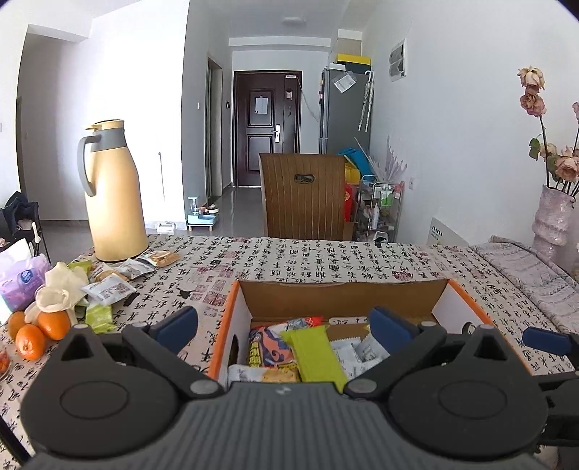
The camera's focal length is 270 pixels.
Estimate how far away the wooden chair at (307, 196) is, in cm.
121.8
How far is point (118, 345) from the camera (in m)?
0.077
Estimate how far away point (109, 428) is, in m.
0.037
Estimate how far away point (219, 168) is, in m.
3.772
